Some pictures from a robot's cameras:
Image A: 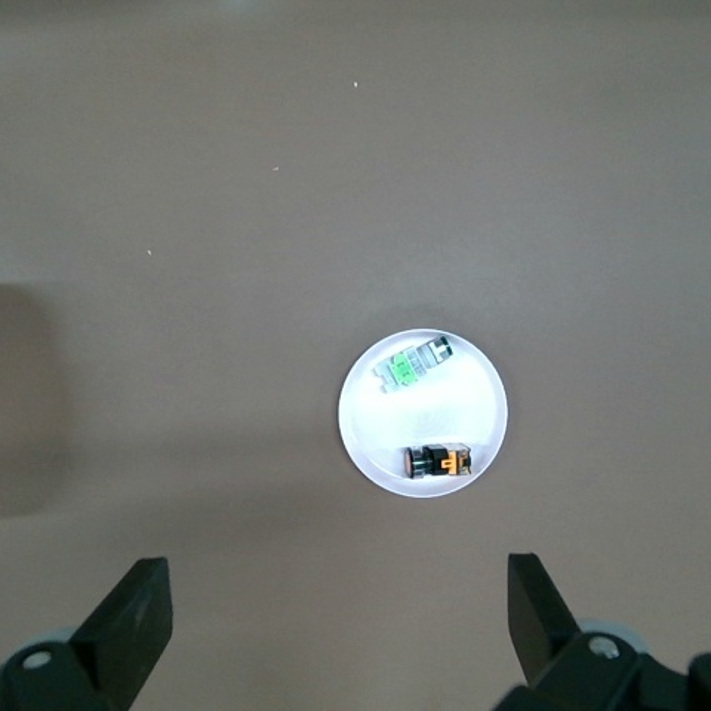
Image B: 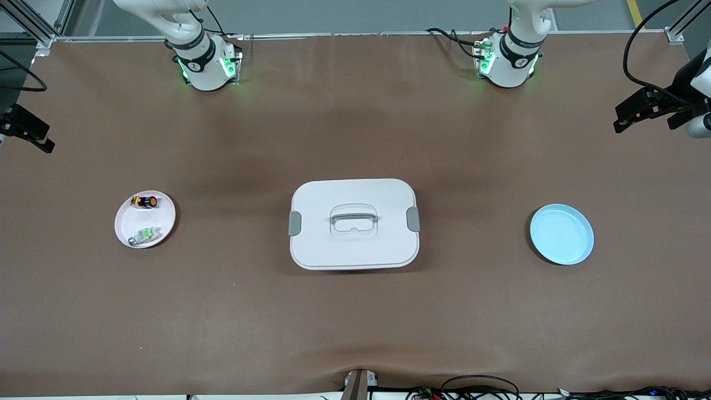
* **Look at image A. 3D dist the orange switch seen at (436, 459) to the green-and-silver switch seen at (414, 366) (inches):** 4.0
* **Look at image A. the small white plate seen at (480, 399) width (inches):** 7.3
